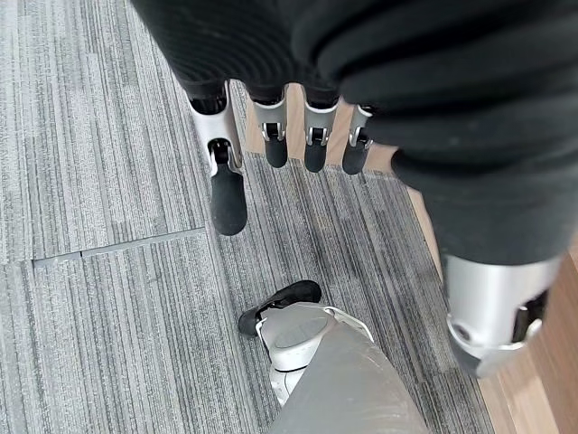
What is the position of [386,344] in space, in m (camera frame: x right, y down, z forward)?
(0.199, 0.242, 0.617)

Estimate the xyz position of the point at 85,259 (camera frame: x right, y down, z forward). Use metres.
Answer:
(-0.396, 0.048, 0.534)

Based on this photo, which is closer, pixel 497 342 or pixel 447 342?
pixel 497 342

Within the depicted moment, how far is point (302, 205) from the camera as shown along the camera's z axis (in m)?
0.650

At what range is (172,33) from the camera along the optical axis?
0.061 metres

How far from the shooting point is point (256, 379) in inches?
21.45

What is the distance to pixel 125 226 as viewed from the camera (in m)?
0.562

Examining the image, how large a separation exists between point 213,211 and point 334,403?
0.126 m

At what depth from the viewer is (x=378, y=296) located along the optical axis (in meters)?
0.640

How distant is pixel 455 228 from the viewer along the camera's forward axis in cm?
6.1

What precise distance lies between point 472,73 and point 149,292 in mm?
601

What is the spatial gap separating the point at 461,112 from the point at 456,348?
68mm

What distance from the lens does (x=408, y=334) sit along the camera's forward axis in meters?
0.635

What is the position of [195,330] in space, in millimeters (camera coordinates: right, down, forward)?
(-192, 186, 543)

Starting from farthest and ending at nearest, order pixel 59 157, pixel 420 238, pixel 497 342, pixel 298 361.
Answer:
pixel 420 238, pixel 59 157, pixel 298 361, pixel 497 342

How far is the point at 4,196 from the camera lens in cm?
53.2

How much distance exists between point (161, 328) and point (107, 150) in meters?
0.383

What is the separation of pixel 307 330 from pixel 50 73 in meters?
0.767

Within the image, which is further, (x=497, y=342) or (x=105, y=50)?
(x=105, y=50)

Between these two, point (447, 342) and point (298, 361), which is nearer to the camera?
point (298, 361)

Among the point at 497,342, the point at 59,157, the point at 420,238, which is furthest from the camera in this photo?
the point at 420,238

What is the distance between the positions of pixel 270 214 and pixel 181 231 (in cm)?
18.9

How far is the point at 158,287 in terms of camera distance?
1.794 ft
